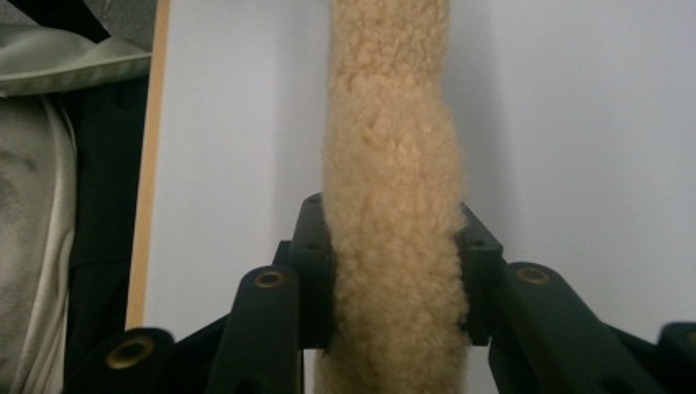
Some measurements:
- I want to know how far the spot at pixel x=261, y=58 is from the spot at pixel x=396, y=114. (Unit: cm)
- Around 18.0 centimetres.
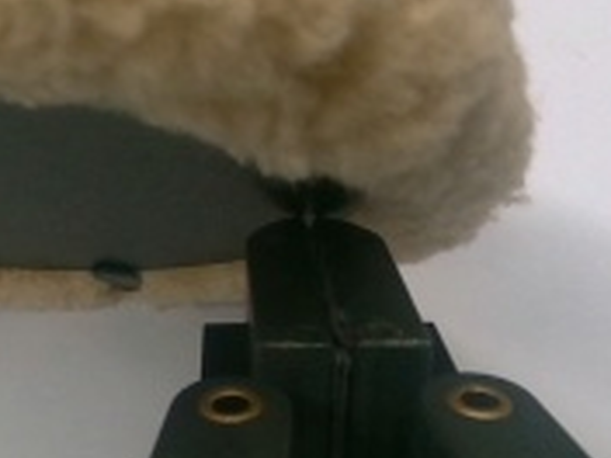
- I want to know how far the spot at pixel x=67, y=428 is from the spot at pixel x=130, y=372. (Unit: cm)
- Around 1.7 centimetres.
